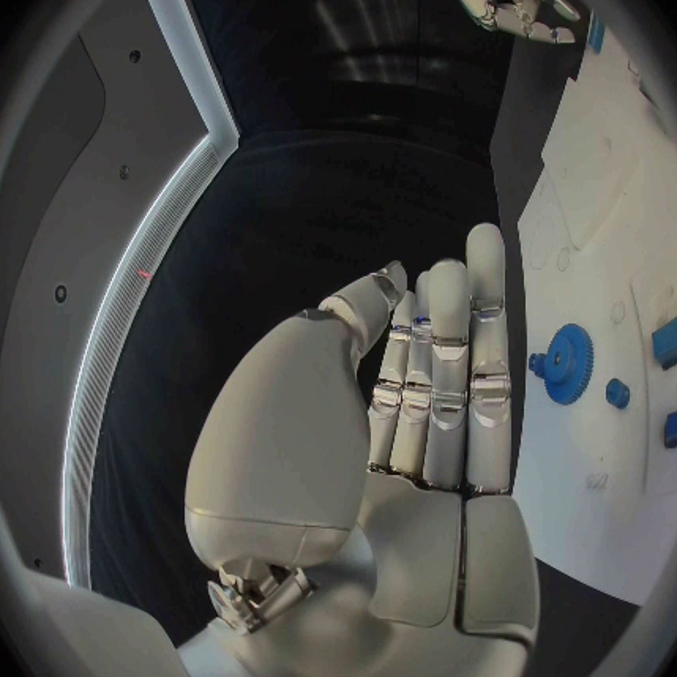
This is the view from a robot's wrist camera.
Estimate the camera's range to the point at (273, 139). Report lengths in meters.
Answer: Close to 1.182 m.
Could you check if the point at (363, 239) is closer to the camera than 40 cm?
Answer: Nope
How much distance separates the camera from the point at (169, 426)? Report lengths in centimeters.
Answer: Roughly 70.5 cm from the viewpoint.
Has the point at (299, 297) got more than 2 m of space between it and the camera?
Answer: Nope
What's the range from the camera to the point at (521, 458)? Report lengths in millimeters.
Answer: Approximately 170 mm.
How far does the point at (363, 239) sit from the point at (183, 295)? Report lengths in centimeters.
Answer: It comes to 88.9 cm.
